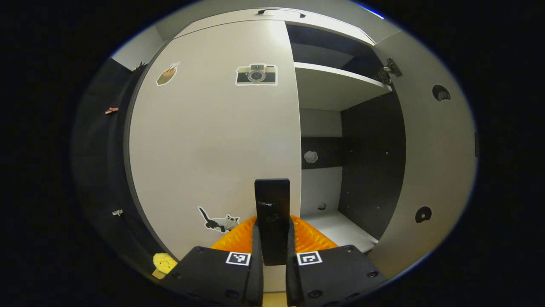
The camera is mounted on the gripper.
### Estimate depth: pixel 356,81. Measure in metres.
Estimated at 0.194 metres.

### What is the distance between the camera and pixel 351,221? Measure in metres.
0.375 metres, roughly.

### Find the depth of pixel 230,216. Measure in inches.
Looks like 5.7 inches.

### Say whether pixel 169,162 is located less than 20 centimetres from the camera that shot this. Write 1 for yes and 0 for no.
1

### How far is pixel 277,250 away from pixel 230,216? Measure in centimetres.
roughly 7.3 centimetres

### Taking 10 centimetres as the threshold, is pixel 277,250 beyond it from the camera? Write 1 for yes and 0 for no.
1

